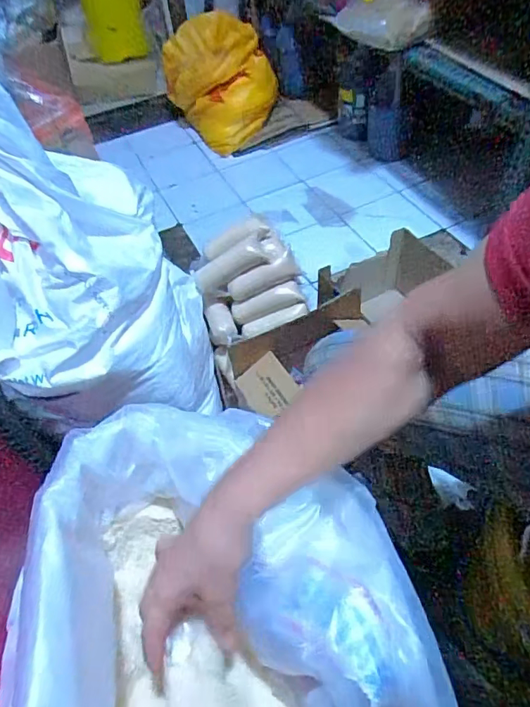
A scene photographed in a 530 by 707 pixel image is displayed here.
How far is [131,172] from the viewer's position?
1.490 metres

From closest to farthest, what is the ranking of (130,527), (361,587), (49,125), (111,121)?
1. (361,587)
2. (130,527)
3. (49,125)
4. (111,121)

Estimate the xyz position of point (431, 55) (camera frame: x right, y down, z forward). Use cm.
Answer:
(39.2, -70.0, 115.8)

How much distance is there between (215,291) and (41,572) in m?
0.659

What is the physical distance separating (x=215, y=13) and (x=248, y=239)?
120.8 cm

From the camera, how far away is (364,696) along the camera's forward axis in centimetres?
33.8

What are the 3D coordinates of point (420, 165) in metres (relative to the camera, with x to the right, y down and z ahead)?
(0.452, -0.546, 1.431)

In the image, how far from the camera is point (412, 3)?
1.091m

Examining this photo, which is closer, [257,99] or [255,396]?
[255,396]

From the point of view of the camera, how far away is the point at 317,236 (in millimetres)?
1388

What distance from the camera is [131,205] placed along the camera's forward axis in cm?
111.1

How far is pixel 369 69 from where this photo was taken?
1379mm

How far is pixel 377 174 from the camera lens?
1.508 metres

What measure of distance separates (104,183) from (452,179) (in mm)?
932

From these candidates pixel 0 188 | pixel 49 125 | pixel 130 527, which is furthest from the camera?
pixel 49 125

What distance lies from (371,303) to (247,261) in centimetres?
37.2

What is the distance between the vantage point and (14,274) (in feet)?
2.162

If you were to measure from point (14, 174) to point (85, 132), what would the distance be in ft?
2.630

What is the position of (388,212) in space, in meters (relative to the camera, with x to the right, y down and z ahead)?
(0.357, -0.408, 1.419)

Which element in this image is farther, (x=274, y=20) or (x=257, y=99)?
(x=257, y=99)

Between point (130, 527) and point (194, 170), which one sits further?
point (194, 170)

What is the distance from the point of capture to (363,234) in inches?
54.64

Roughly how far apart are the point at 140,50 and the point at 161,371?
1.900 m
